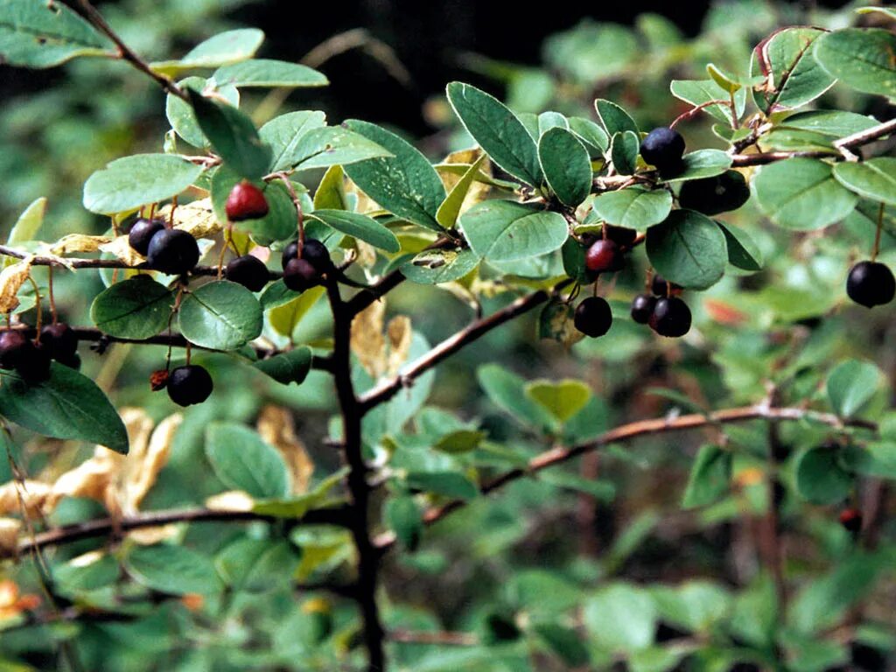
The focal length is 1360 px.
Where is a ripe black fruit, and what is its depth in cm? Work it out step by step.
Location: (715, 193)
Edges: (678, 199), (749, 188)
Apparent size = √((749 - 678)² + (199 - 188)²) = 72 px
Physical size ≈ 1.1 cm
Depth = focal length × physical size / apparent size = 1360 × 1.1 / 72 = 20.8 cm
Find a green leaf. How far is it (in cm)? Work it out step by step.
Location: (138, 182)
Edges: (84, 196), (200, 166)
Apparent size = √((200 - 84)² + (196 - 166)²) = 120 px
Physical size ≈ 1.7 cm
Depth = focal length × physical size / apparent size = 1360 × 1.7 / 120 = 19.3 cm
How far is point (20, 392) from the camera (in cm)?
21.2
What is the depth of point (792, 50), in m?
0.209
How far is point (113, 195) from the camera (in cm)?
19.1
